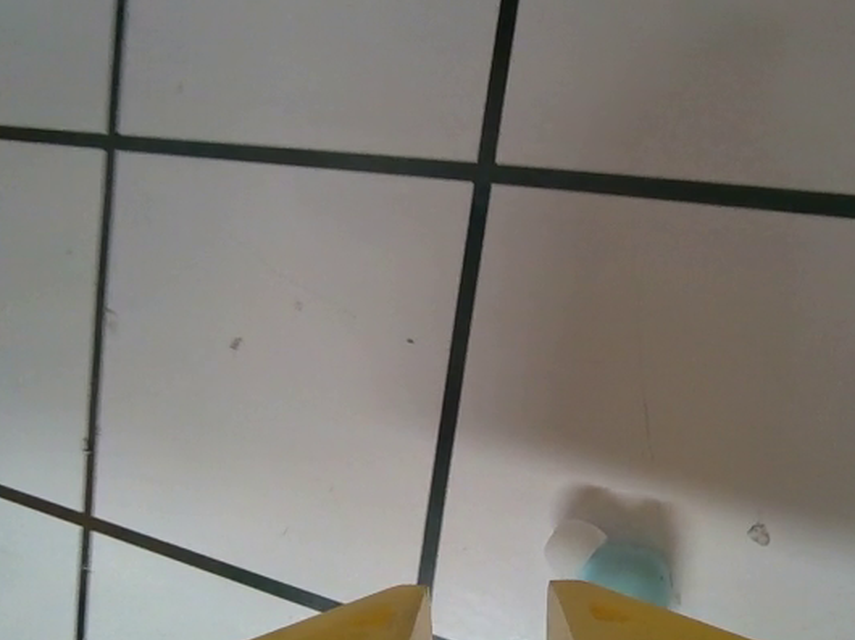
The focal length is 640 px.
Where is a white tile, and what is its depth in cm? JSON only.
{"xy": [29, 228], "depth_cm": 17.0}
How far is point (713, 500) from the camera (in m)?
0.12
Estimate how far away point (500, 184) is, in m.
0.12
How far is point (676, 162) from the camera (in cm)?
11.4
